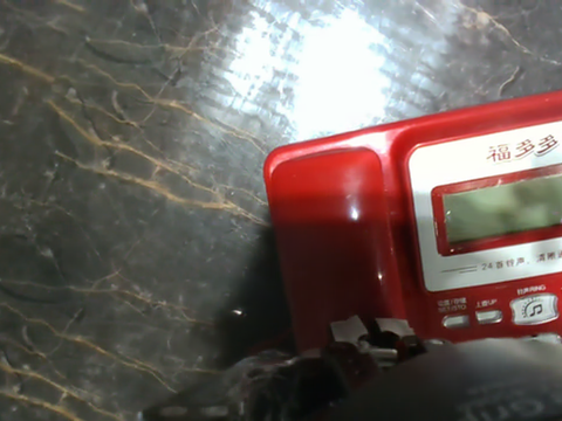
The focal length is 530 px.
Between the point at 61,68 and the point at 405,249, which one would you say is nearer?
the point at 405,249

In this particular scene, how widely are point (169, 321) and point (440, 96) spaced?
19.7 cm

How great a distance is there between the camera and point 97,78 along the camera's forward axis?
294mm

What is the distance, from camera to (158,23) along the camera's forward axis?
0.288 metres

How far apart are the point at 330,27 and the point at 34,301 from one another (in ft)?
0.752

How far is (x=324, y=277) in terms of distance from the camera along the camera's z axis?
9.24 inches

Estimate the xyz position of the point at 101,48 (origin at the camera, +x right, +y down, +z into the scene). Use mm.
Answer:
(-98, -89, 291)

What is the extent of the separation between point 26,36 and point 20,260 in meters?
0.126

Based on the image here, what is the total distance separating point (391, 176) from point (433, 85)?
0.272 ft

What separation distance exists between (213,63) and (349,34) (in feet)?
0.245

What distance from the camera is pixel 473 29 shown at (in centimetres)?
28.2

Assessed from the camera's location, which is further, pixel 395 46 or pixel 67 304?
pixel 67 304

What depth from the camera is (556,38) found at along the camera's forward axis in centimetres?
28.0

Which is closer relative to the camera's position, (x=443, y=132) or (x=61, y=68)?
(x=443, y=132)

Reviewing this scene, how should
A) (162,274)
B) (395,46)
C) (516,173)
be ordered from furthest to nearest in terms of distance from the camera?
(162,274) > (395,46) > (516,173)

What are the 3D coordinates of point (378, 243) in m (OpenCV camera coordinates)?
(0.043, 0.015, 0.231)

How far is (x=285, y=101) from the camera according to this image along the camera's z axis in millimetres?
290

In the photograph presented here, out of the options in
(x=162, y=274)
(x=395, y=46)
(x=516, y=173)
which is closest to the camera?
(x=516, y=173)

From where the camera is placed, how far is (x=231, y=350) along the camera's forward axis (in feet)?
1.011

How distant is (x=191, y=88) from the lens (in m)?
0.291

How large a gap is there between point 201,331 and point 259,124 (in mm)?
124

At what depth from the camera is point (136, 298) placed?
307mm

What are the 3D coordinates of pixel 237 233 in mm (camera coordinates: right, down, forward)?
(-25, 13, 300)
